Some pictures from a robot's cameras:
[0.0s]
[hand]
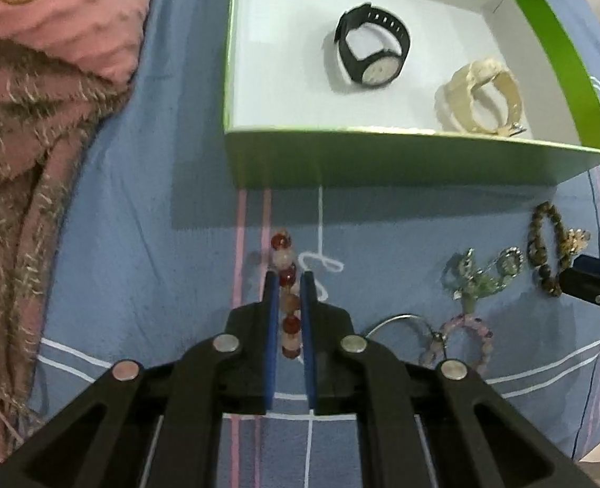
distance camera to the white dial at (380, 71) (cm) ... 18.9
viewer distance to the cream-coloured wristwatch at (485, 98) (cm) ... 21.9
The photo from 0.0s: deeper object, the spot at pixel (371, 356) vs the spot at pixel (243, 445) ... spot at pixel (243, 445)
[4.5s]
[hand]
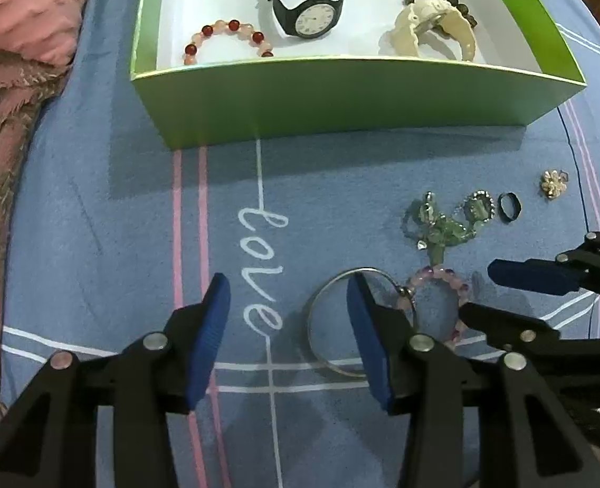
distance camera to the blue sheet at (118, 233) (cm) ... 15.8
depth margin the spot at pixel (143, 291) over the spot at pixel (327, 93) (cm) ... 2.2
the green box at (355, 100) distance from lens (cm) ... 14.6
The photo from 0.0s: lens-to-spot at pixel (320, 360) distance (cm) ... 8.2
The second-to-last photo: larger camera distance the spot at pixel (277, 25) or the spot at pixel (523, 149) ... spot at pixel (277, 25)
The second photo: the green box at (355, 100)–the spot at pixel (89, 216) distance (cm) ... 15.8
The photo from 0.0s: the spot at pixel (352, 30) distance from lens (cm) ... 21.0
